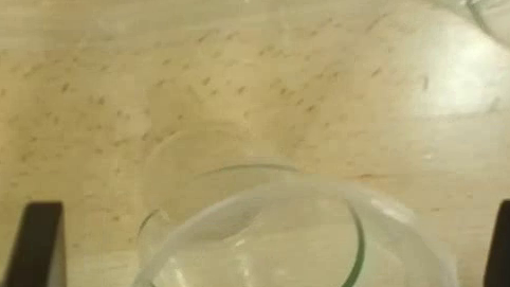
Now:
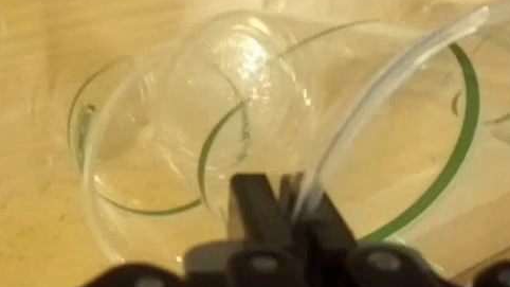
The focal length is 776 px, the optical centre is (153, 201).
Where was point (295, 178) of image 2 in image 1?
moved
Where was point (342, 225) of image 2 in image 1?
on the gripper
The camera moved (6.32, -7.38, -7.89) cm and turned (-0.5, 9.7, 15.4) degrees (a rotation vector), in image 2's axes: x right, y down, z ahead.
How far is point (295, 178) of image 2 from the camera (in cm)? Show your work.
Match in image 1: it moved, so can't triangulate
Depth by eye: about 16.0 cm
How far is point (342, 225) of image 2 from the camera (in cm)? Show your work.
Match in image 1: it moves with the camera, so can't triangulate
Depth by eye: about 14.5 cm
